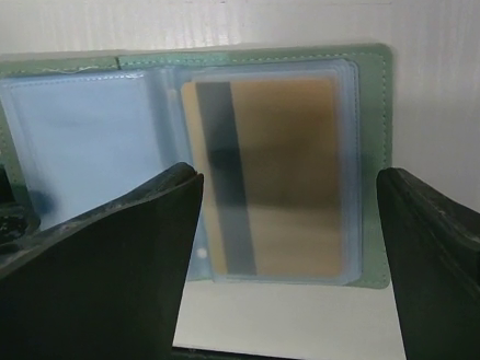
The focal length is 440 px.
1. Sideways move to line up with the gold credit card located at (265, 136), please.
For the gold credit card: 1.0 centimetres left.
2. How far is the gold credit card in front of your fingers, counting only the gripper's forward direction?
1.9 centimetres or so.
